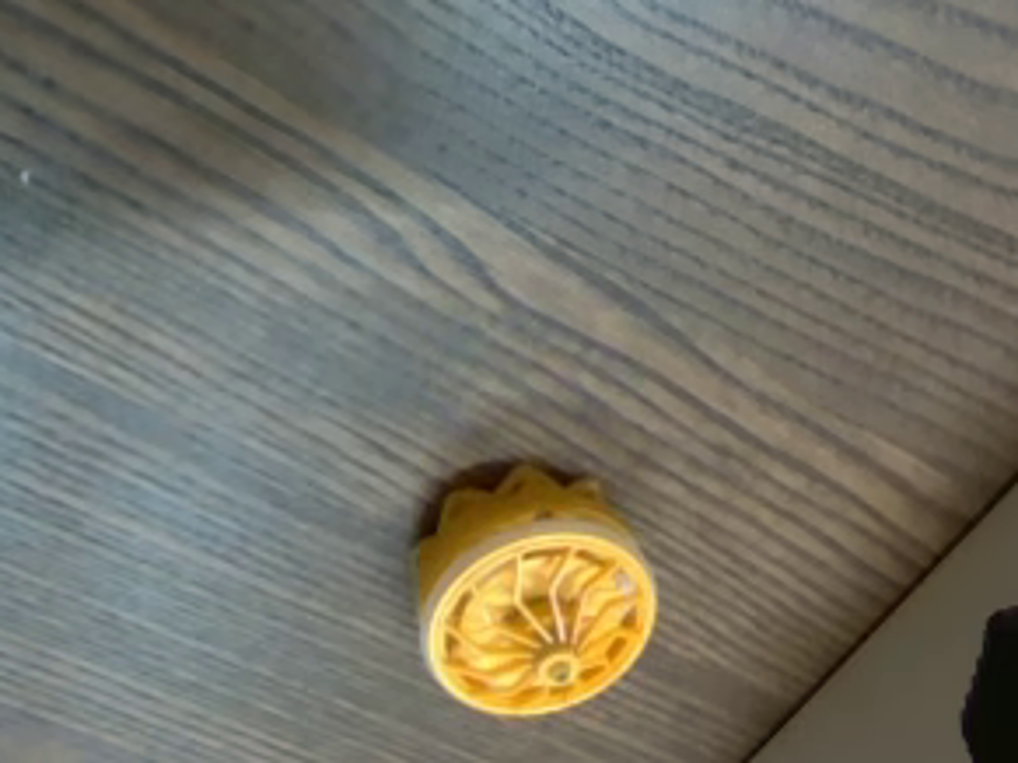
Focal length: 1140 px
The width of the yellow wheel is 48 millimetres.
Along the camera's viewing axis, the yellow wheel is 236 millimetres out.
